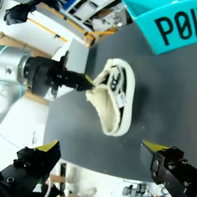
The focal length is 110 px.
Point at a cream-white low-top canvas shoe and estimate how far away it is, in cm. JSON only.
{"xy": [113, 98], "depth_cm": 26.5}
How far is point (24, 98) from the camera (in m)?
1.276
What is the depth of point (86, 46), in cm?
63.7
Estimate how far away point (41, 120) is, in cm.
142.5
